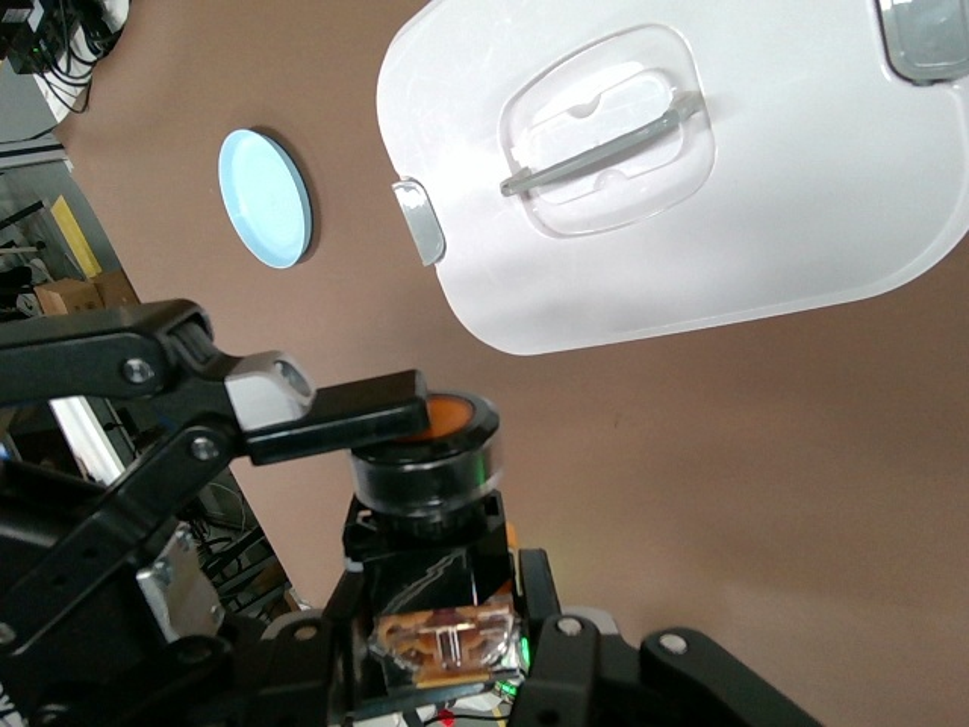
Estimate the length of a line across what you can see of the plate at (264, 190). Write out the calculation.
True span ~ 18.5 cm
Edge pixels: (232, 132), (297, 261)
Apparent span = sqrt((297 - 232)**2 + (261 - 132)**2) = 144 px
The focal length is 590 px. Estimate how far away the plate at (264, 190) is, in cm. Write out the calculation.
Depth = focal length * true span / apparent span = 590 * 18.5 / 144 = 75.8 cm
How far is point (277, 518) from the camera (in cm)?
128.4
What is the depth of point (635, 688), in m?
0.10
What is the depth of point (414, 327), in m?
0.73
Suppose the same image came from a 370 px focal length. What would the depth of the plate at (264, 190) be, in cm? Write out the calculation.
Depth = focal length * true span / apparent span = 370 * 18.5 / 144 = 47.5 cm
